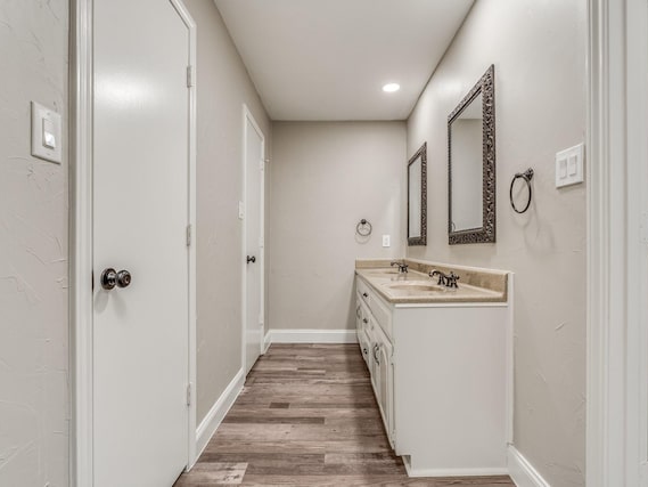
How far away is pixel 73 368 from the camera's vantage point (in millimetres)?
883

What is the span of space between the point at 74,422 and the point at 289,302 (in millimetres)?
2875

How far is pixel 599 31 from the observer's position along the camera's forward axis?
105 centimetres

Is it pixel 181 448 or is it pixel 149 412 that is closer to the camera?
pixel 149 412

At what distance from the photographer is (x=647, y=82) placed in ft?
3.42

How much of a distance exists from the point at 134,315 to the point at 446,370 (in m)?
1.30

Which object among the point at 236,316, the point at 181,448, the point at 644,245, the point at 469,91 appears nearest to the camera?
the point at 644,245

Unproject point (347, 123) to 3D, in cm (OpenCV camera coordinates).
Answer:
(25, -128, 375)

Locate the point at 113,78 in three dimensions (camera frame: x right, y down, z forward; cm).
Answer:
(-64, -50, 105)

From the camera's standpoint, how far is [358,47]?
2358 mm

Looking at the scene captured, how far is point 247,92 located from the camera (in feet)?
8.95

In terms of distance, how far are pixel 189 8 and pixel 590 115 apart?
1680mm

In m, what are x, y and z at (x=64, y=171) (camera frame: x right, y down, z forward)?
(-0.65, -0.18, 0.86)

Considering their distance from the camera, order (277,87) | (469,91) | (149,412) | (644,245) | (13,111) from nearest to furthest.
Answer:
(13,111)
(644,245)
(149,412)
(469,91)
(277,87)

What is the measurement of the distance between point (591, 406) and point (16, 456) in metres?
1.52

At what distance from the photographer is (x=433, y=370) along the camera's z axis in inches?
62.4

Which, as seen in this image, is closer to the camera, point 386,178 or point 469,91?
point 469,91

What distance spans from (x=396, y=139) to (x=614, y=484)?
326cm

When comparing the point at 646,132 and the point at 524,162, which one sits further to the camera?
the point at 524,162

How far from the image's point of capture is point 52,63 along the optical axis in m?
0.83

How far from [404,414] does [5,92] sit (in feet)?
5.64

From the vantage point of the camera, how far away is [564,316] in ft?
4.05

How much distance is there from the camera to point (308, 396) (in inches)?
93.1
